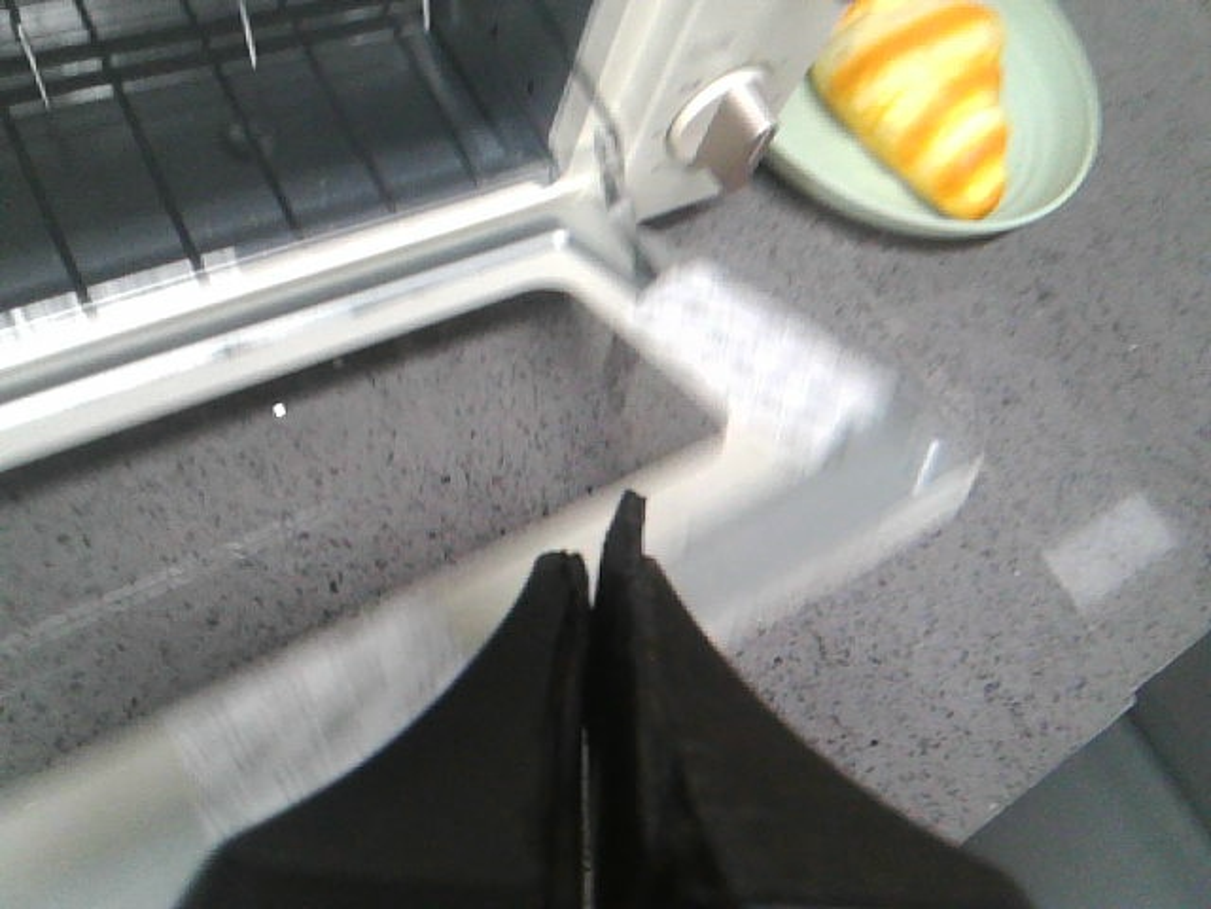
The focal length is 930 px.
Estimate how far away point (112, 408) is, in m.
0.242
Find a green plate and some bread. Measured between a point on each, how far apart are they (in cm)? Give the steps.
Green plate: pixel (1049, 95), depth ≈ 44.3 cm
Bread: pixel (905, 71), depth ≈ 38.1 cm
Gap across the image ≈ 8.8 cm
Depth gap = 44.3 - 38.1 = 6.2 cm
Distance = √(gap across the image² + depth gap²) = √(8.8² + 6.2²) = 10.8 cm
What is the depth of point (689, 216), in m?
0.374
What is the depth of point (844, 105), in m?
0.398
